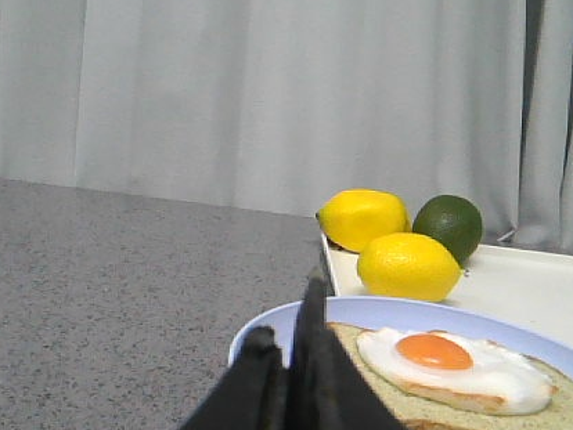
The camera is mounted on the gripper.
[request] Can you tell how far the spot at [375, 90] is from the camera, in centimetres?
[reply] 77.6
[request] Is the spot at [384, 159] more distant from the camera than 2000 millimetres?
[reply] no
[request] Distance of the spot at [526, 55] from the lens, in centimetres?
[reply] 77.0
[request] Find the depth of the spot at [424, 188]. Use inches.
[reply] 32.0
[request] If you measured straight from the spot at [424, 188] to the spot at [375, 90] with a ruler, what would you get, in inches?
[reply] 5.2
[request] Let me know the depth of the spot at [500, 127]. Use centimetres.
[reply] 78.1
